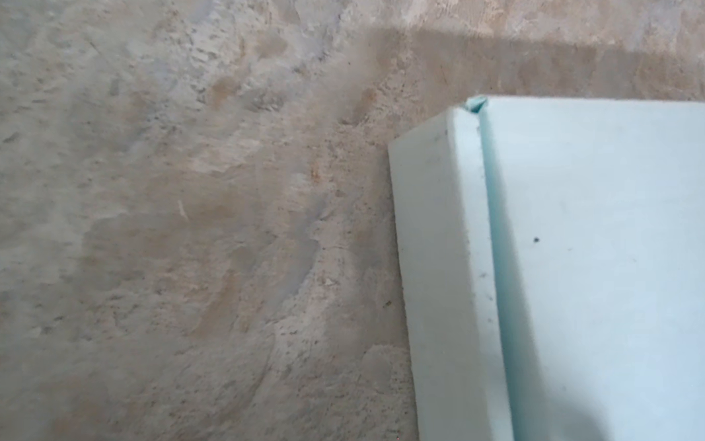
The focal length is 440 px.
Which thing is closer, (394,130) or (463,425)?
(463,425)

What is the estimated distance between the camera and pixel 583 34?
169mm

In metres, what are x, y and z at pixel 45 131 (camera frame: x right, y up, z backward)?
(-0.066, 0.018, -0.106)

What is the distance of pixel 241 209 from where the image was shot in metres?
0.119

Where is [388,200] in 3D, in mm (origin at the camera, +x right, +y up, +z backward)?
(11, 5, -133)

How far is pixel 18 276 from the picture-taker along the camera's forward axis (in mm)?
102

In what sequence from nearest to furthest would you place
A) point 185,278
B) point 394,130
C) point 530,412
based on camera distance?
point 530,412 → point 185,278 → point 394,130

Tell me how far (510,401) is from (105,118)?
11.0cm

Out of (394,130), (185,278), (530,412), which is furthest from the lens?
(394,130)

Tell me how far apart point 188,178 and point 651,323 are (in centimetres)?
12.1

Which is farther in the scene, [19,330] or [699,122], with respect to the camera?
[699,122]

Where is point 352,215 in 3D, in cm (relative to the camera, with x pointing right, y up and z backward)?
(0.0, 0.1, -12.9)

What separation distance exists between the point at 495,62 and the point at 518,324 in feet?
0.313

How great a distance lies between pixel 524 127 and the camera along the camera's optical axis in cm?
9.9

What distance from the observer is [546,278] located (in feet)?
0.309

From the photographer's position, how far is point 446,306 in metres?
0.105

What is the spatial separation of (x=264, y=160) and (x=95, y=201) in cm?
3.9

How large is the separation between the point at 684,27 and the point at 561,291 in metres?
0.179

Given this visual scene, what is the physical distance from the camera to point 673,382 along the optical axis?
10.3 cm

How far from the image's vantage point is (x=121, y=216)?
10.9 centimetres

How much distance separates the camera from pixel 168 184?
11.3 centimetres

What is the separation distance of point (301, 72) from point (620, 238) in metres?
0.095
